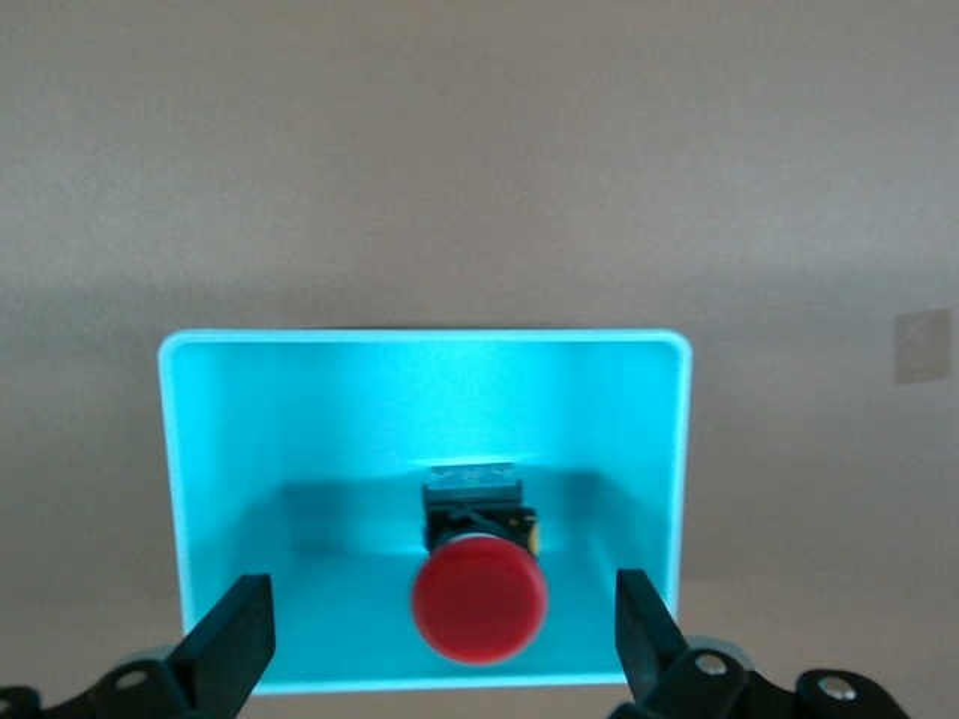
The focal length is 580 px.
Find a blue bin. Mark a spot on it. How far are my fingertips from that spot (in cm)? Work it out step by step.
Where the fingertips would meet: pixel (447, 585), depth ≈ 16.4 cm
Blue bin: pixel (197, 495), depth ≈ 16.8 cm
Forward = object depth − fingertip depth = 16.8 − 16.4 = 0.4 cm
Right of the fingertips ≈ -7.3 cm
Down from the fingertips ≈ -2.5 cm
Total distance = √(forward² + right² + down²) = √(0.4² + (-7.3)² + (-2.5)²) = 7.7 cm
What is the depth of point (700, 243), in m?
0.224
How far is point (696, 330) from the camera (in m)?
0.229
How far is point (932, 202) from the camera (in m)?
0.225
